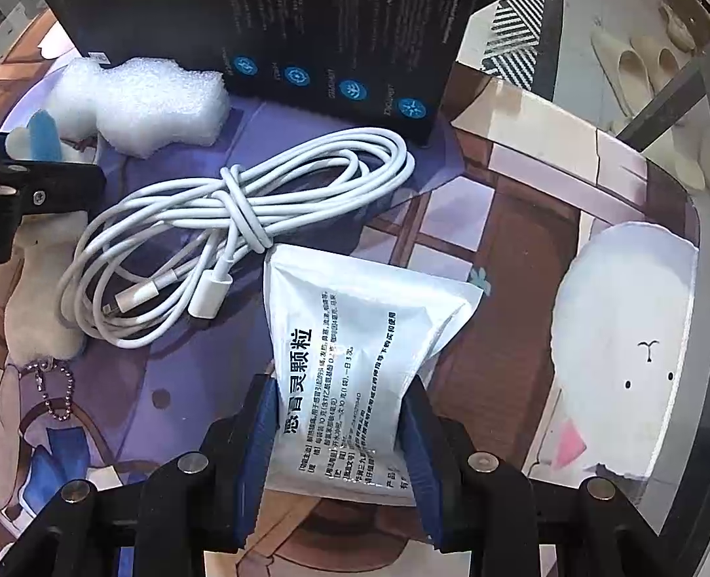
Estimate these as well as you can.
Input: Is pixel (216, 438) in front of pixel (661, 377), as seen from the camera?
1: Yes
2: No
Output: 1
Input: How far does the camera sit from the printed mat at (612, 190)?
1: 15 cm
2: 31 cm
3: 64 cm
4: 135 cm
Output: 1
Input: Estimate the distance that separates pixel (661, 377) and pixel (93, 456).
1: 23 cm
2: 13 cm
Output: 1
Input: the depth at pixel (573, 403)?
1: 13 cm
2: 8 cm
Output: 1
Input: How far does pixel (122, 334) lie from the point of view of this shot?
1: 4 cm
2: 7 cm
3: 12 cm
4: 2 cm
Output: 3
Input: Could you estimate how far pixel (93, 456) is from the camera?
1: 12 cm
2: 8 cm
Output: 1
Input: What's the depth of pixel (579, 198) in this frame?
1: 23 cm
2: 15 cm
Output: 2
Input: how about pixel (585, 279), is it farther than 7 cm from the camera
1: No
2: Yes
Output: 2
